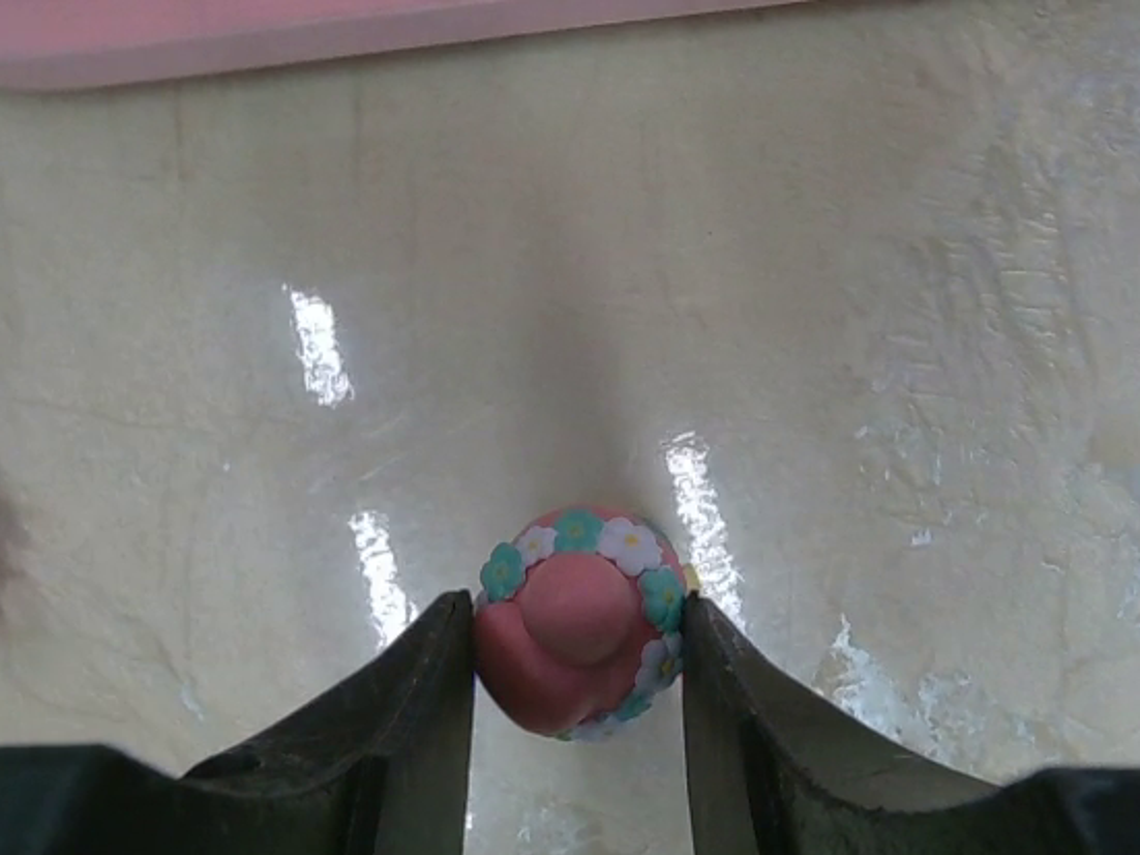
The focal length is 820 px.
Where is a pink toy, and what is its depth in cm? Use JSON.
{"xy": [578, 620], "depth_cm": 13.2}
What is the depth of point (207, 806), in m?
0.04
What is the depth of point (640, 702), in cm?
14.2
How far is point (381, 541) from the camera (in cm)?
20.3
